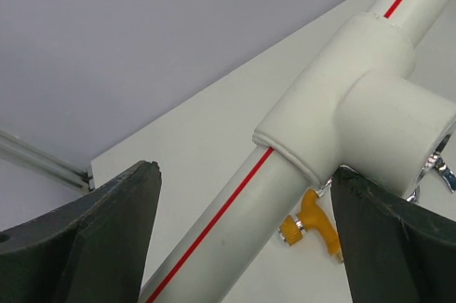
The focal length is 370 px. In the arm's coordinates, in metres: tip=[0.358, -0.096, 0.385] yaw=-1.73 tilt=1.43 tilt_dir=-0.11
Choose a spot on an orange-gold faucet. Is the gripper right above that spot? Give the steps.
Orange-gold faucet: pixel (312, 217)
Where the gripper would land: (357, 288)
Offset right in the picture ≈ -0.043 m
Offset up in the picture ≈ 0.086 m
Picture right, in the arm's axes = (cos(yaw), sin(yaw)) = (cos(-1.73), sin(-1.73)) = (-0.159, -0.987)
Picture up, in the arm's axes = (-sin(yaw), cos(yaw)) = (0.987, -0.159)
Move = offset right * picture right + offset up * picture up = -0.043 * (-0.159, -0.987) + 0.086 * (0.987, -0.159) = (0.092, 0.029) m
Target = tip + move = (0.358, -0.096) + (0.092, 0.029) = (0.450, -0.067) m
Distance to move = sqrt(0.092^2 + 0.029^2) = 0.096 m
Lined up (within 0.02 m)? 0.096 >= 0.02, so no
